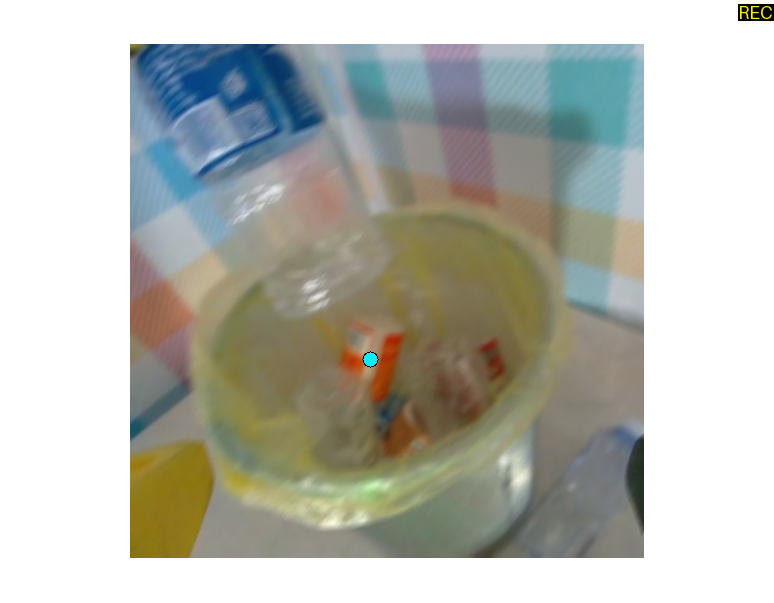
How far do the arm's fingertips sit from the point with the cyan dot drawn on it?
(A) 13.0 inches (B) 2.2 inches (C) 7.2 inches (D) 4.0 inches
(A)
